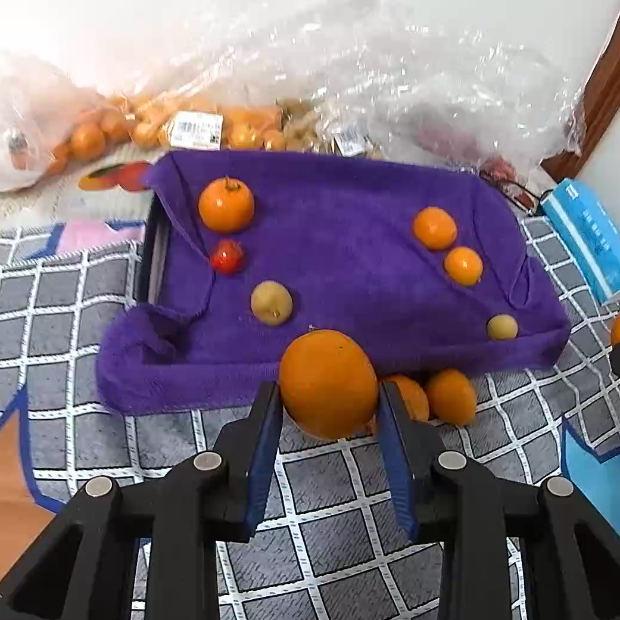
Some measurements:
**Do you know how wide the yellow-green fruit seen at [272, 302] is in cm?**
2.9 centimeters

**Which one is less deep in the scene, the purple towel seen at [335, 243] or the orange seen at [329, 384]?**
The orange

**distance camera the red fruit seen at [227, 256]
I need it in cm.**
24.4 centimeters

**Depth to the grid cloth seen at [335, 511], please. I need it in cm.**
18.3 centimeters

